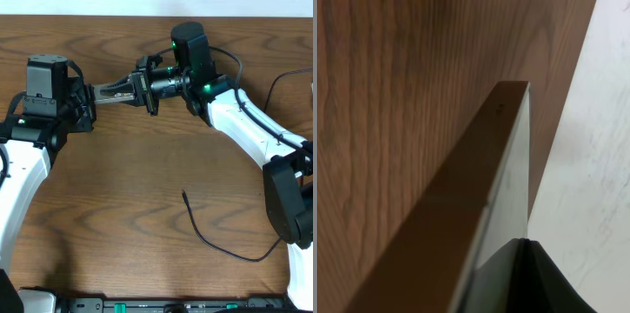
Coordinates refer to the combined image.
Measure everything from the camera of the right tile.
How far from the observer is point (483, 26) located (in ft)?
0.874

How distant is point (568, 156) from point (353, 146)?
13.46 inches

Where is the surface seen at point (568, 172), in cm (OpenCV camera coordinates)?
(16.5, 2.8, 48.0)

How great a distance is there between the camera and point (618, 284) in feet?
1.564

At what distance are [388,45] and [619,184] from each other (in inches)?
14.27

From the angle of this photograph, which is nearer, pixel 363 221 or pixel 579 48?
pixel 363 221

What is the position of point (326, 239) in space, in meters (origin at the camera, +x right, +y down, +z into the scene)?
(-0.144, 0.082, 0.286)

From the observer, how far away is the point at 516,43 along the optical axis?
0.305 metres

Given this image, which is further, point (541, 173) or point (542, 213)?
point (542, 213)

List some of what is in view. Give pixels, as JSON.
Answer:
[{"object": "phone", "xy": [463, 200]}]

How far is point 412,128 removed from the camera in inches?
10.99

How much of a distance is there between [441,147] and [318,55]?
15.2 cm

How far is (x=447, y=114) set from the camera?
298mm

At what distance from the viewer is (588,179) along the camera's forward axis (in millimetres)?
451

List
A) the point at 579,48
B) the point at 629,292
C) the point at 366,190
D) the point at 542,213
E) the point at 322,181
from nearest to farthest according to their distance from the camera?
the point at 322,181, the point at 366,190, the point at 579,48, the point at 629,292, the point at 542,213

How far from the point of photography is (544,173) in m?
0.528

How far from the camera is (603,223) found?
45.7cm

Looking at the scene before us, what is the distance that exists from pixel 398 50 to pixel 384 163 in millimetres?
108
